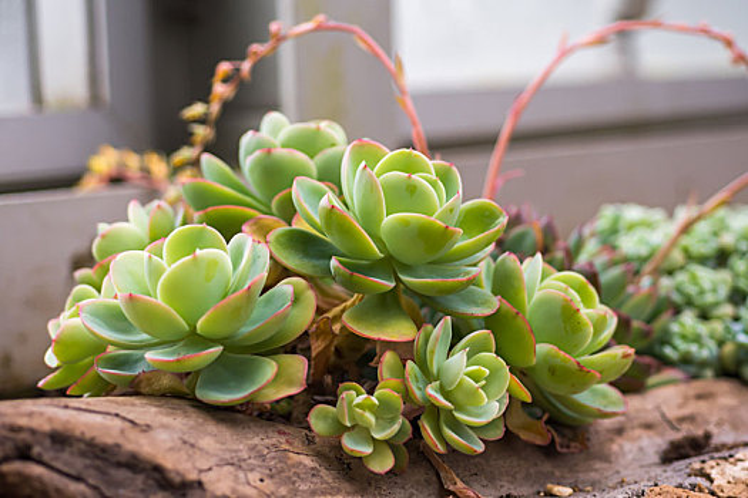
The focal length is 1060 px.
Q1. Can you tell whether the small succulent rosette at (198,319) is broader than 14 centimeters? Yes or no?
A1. No.

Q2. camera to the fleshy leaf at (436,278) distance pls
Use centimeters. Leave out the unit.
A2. 37.9

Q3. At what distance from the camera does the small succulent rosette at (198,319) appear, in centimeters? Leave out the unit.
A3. 36.3

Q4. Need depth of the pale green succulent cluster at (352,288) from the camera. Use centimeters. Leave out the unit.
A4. 38.1

